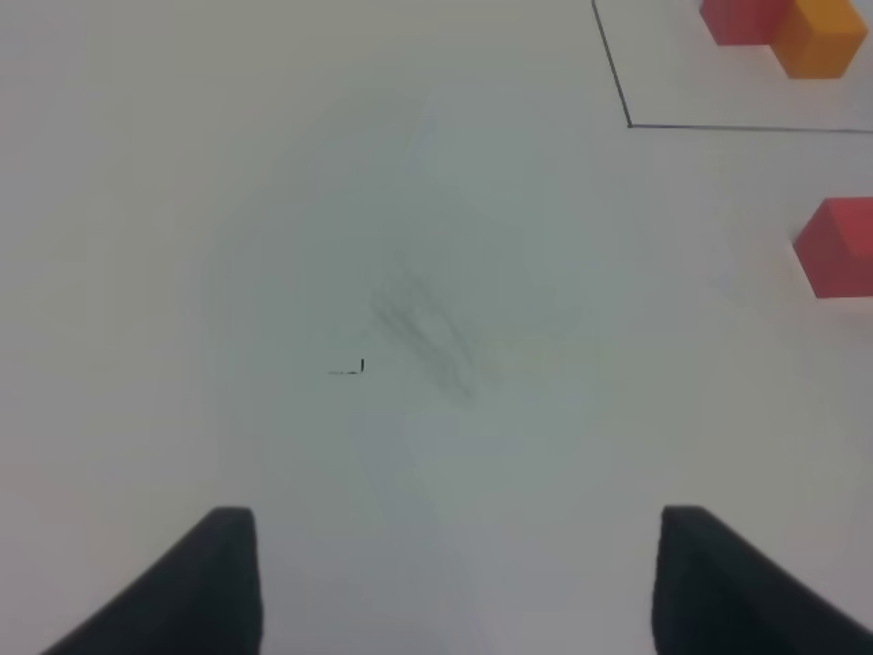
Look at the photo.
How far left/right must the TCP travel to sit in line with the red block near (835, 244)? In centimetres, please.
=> right by 21.5
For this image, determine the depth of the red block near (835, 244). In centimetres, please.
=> 46.3
